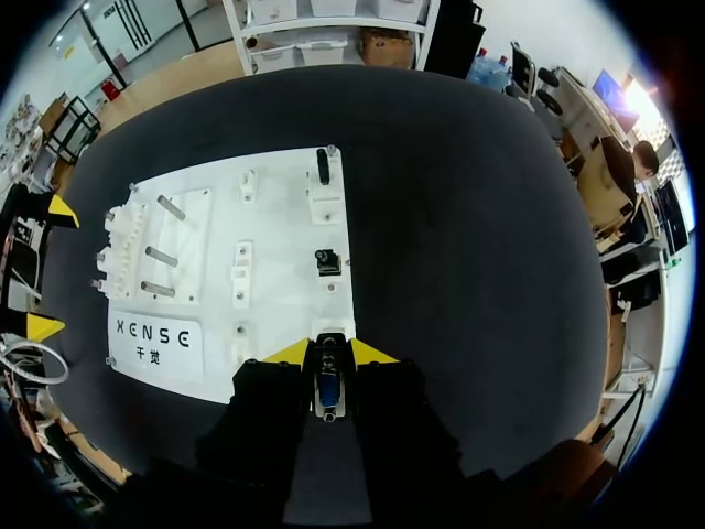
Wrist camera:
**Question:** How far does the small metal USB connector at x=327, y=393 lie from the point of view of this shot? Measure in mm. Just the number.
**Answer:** 91

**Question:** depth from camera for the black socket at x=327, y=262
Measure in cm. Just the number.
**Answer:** 17.3

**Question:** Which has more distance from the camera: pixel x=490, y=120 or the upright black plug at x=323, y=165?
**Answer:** pixel x=490, y=120

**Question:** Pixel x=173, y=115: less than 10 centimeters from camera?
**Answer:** no

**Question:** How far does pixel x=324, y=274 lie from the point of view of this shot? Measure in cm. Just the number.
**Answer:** 17.8

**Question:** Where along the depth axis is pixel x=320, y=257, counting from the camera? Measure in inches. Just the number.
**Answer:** 6.8

